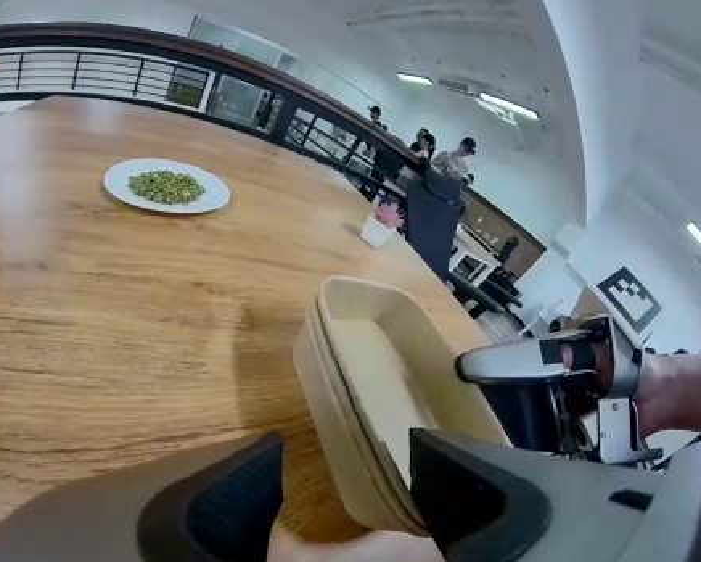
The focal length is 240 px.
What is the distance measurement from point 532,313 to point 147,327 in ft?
15.426

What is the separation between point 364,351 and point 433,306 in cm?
28.5

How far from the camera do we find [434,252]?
118.6 centimetres

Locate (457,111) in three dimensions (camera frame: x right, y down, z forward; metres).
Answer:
(2.230, -3.594, 4.438)

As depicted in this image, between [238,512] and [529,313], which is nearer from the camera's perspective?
[238,512]

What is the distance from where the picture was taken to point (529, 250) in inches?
150.59

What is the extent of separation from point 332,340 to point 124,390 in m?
0.121

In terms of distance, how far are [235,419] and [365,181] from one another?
1.265 meters

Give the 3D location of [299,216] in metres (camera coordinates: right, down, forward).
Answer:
(-0.083, -0.108, 0.394)

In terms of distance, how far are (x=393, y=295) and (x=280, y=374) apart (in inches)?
3.88

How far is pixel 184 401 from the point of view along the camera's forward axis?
0.110 m

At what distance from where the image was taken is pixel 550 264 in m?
3.483

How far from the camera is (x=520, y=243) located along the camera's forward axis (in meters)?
3.943

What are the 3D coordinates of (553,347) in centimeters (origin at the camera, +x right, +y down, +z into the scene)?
(15.5, 4.6, 14.9)

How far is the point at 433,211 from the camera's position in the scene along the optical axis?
3.798 ft

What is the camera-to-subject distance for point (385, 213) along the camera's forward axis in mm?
443

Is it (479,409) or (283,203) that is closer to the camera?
(479,409)

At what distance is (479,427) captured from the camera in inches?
5.17

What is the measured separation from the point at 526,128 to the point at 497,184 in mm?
1269

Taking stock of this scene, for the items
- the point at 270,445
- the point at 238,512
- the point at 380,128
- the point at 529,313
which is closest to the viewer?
the point at 238,512

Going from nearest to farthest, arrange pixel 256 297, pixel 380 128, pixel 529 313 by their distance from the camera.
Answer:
pixel 256 297, pixel 380 128, pixel 529 313

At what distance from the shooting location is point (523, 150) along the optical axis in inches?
151.23

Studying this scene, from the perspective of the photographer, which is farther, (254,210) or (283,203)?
(283,203)
